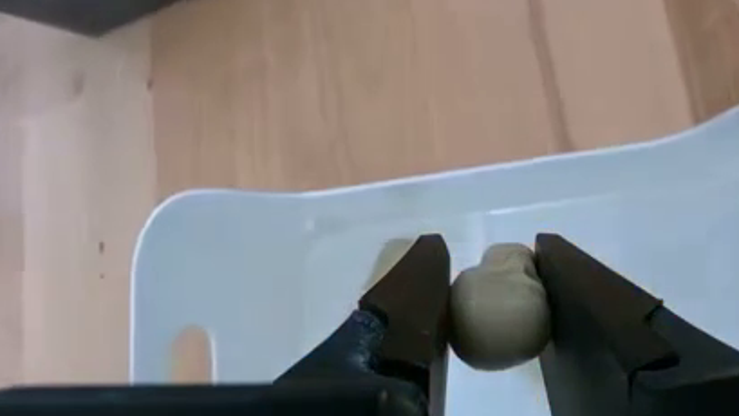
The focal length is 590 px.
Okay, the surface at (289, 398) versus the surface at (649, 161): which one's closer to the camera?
The surface at (289, 398)
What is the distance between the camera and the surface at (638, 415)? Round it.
6 cm
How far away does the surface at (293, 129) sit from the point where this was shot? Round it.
26 cm
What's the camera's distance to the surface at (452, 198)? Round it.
22 cm
